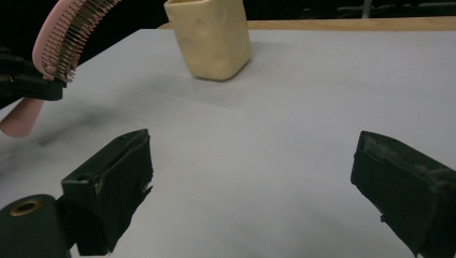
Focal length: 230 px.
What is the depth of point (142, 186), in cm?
8.4
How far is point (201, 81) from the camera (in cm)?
35.4
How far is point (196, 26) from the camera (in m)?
0.285
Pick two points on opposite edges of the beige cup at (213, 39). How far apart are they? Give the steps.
True span ≈ 10.1 cm
Edge pixels: (176, 39), (248, 39)
Apparent span = 248 - 176 = 72 px
